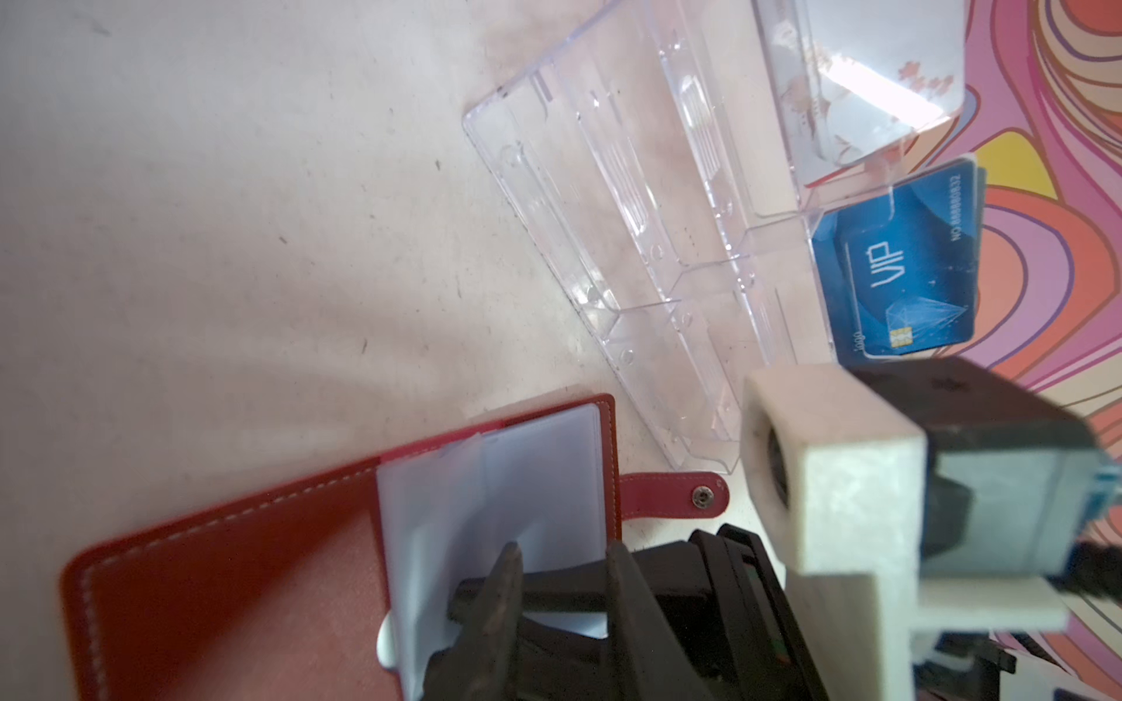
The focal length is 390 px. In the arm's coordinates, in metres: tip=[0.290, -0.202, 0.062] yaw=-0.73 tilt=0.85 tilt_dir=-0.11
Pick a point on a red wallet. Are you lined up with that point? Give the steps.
Red wallet: at (235, 602)
Spot straight below the gripper: (463, 510)
Error right in the image ≈ -0.058 m
Error up in the image ≈ -0.005 m
Image right, in the arm's axes = (cos(yaw), sin(yaw)) = (cos(-0.73), sin(-0.73)) = (0.745, -0.667)
Image up, in the arm's axes = (-sin(yaw), cos(yaw)) = (0.667, 0.745)
Move = error right × image right + error up × image up = -0.058 × (0.745, -0.667) + (-0.005) × (0.667, 0.745) = (-0.047, 0.035) m
Goal = tip + move = (0.290, -0.202) + (-0.047, 0.035) = (0.243, -0.167) m
Distance to move = √((-0.047)² + 0.035²) = 0.059 m
Lined up (within 0.02 m)? 0.059 ≥ 0.02, so no
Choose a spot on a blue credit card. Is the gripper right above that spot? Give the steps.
Blue credit card: at (894, 246)
Spot straight below the gripper: (463, 510)
Error right in the image ≈ 0.151 m
Error up in the image ≈ 0.088 m
Image right, in the arm's axes = (cos(yaw), sin(yaw)) = (cos(-0.73), sin(-0.73)) = (0.745, -0.667)
Image up, in the arm's axes = (-sin(yaw), cos(yaw)) = (0.667, 0.745)
Move = error right × image right + error up × image up = 0.151 × (0.745, -0.667) + 0.088 × (0.667, 0.745) = (0.171, -0.035) m
Goal = tip + move = (0.290, -0.202) + (0.171, -0.035) = (0.461, -0.237) m
Distance to move = √(0.171² + (-0.035)²) = 0.175 m
Lined up (within 0.02 m)? 0.175 ≥ 0.02, so no
